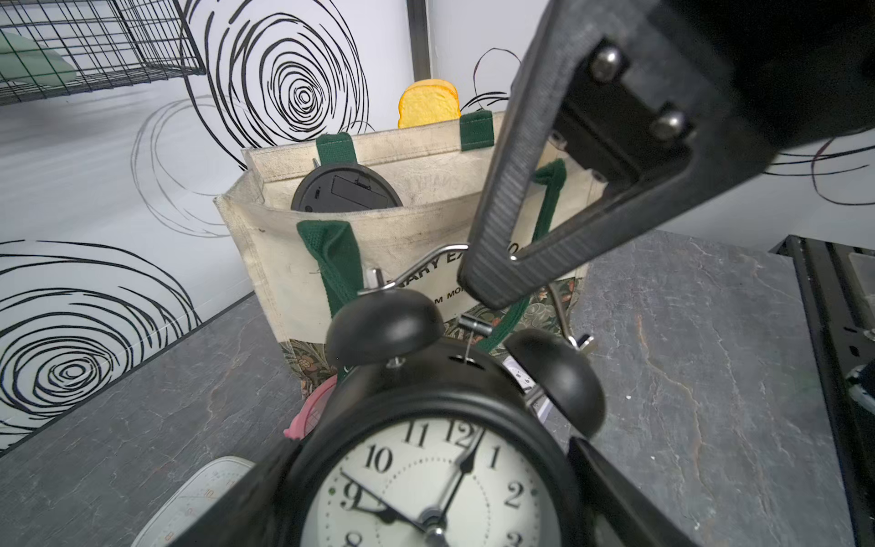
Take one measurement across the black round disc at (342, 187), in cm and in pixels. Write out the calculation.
Physical size ~ 9.2 cm
Edge pixels: (297, 189), (390, 185)
Size in the image = sqrt((390 - 297)**2 + (189 - 185)**2) = 93 px
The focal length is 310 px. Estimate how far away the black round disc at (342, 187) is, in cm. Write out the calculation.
Depth = focal length * physical size / size in the image = 310 * 9.2 / 93 = 30.7 cm
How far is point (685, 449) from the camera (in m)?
0.285
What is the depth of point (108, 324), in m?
0.423
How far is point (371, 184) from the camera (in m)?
0.315
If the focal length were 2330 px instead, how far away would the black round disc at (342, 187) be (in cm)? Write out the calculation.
Depth = focal length * physical size / size in the image = 2330 * 9.2 / 93 = 230.5 cm
